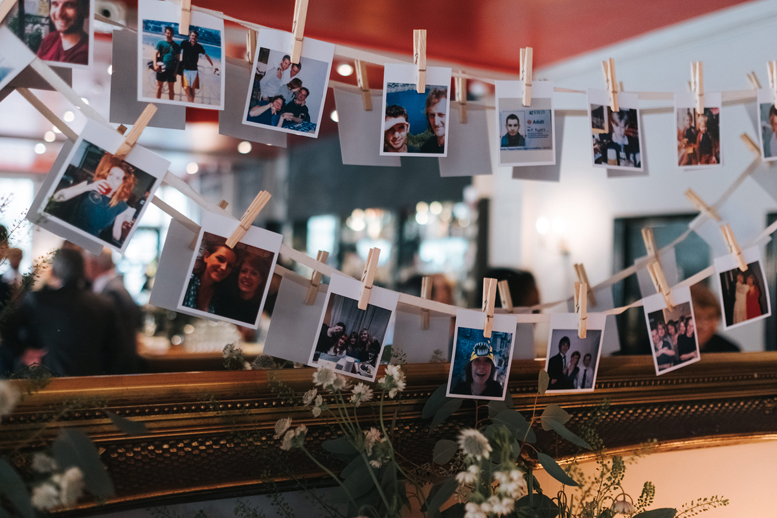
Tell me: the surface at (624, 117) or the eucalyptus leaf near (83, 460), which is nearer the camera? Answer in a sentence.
The eucalyptus leaf near (83, 460) is the nearer one.

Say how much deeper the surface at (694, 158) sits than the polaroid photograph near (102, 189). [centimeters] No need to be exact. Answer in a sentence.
That's about 28 cm.

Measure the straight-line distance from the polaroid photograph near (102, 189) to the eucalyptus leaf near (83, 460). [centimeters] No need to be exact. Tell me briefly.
Roughly 25 cm in a straight line.

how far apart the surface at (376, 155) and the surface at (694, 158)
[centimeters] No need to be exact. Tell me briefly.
roughly 42 cm

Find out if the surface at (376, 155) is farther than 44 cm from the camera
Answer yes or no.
Yes

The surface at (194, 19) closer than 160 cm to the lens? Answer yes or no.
Yes

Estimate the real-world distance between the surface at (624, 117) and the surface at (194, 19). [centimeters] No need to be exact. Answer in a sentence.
They're about 52 cm apart.

